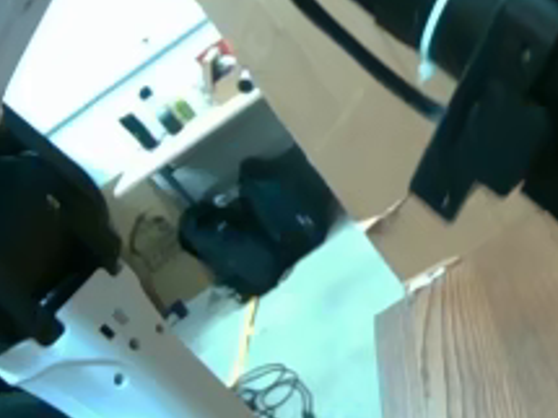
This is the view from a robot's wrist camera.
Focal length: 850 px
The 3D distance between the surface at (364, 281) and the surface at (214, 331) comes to 0.84m.
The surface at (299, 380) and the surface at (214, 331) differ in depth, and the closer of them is the surface at (299, 380).
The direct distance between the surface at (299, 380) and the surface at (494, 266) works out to 2.00m.
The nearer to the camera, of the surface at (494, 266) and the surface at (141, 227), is the surface at (494, 266).
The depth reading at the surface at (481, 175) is 0.18m.
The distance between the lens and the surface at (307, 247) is 3.74m.
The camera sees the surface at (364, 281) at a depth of 3.18m.
